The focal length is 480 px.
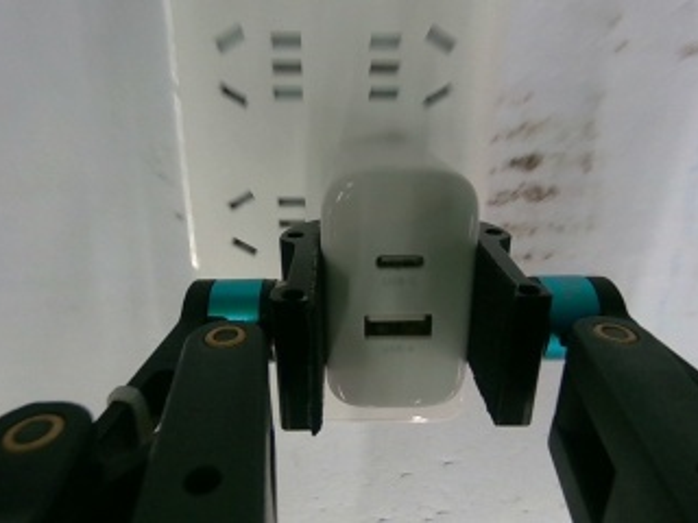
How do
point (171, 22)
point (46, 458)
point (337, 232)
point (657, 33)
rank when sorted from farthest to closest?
point (657, 33)
point (171, 22)
point (337, 232)
point (46, 458)

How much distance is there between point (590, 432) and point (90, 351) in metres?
0.17

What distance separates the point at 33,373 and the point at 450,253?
175mm

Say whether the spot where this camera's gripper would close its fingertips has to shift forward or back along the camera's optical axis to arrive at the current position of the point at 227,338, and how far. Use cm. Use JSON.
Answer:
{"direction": "back", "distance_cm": 3.9}

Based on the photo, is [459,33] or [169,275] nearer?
[459,33]

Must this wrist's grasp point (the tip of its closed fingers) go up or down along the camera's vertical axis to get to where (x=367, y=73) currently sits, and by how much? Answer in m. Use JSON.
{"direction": "up", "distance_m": 0.055}

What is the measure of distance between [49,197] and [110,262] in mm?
29

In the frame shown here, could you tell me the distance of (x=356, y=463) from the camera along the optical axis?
0.20 metres

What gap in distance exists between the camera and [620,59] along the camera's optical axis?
0.494ft

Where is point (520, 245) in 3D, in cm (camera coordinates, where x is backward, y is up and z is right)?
(-17.1, 0.6, 6.2)

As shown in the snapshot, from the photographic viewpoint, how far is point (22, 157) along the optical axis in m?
0.15

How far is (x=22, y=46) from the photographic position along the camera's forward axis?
0.472 ft

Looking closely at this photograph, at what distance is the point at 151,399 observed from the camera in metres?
0.07

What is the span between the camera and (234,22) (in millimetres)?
118

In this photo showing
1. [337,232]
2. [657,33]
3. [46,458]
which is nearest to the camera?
[46,458]

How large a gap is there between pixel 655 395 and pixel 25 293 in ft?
0.64

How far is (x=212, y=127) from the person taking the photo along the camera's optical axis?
0.13 m

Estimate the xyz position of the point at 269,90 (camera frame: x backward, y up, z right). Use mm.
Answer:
(-124, 45, -21)

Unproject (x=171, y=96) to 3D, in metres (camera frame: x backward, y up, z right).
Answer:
(-0.150, 0.053, -0.057)

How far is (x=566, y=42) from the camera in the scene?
0.15m

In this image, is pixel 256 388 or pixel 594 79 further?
pixel 594 79

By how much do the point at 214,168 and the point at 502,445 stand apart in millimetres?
163

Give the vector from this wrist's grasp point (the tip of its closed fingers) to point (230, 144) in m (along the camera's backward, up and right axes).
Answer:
(-0.016, 0.038, -0.040)

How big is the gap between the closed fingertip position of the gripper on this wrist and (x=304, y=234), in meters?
0.03

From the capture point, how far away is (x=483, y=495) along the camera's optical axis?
21.2 cm

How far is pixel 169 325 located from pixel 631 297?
0.576 feet

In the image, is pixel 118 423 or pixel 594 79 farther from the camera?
pixel 594 79
